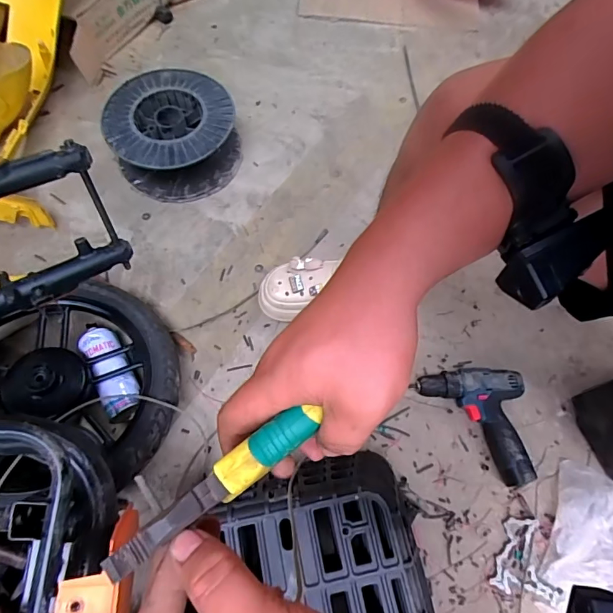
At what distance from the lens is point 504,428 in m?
0.731

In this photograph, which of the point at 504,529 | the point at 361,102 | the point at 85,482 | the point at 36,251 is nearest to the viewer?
the point at 85,482

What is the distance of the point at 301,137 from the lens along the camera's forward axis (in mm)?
1065

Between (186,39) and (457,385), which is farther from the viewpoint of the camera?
(186,39)

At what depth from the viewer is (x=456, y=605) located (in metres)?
0.669

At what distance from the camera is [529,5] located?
1489 millimetres

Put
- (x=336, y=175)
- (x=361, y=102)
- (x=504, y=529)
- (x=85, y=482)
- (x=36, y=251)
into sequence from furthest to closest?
1. (x=361, y=102)
2. (x=336, y=175)
3. (x=36, y=251)
4. (x=504, y=529)
5. (x=85, y=482)

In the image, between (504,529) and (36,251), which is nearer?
(504,529)

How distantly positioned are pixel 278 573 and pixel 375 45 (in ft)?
4.486

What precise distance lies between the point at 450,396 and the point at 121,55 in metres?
1.161

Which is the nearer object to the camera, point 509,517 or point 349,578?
point 349,578

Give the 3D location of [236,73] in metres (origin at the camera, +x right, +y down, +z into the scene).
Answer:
(-0.185, -0.615, 1.141)

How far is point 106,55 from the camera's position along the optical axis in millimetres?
1115

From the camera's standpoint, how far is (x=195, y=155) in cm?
86.9

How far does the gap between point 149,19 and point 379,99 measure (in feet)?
2.154

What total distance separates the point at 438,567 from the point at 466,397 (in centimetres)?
27.5

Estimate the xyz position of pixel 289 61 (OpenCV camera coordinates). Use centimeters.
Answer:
(-4.6, -68.8, 121.2)

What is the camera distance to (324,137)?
1075mm

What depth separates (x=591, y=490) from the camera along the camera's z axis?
736 millimetres

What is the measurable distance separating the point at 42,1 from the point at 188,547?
1248mm

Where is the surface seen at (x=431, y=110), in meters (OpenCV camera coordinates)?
(0.101, -0.159, 0.350)

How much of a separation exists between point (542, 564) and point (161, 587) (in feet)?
2.370

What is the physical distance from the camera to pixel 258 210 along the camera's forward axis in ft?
3.141
